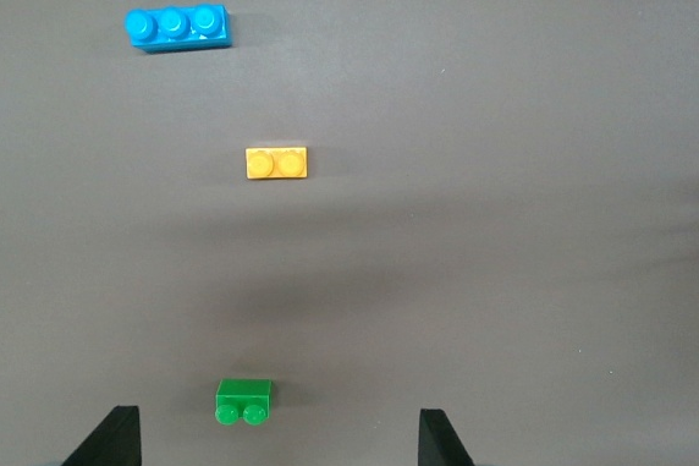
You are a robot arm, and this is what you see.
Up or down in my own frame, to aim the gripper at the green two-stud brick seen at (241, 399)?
down
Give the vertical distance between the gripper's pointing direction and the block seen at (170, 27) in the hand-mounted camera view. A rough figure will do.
up: 24 centimetres
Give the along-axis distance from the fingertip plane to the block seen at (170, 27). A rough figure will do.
30 centimetres
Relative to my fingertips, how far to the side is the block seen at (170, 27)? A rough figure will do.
left: 12 centimetres
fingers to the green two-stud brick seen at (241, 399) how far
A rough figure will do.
42 centimetres
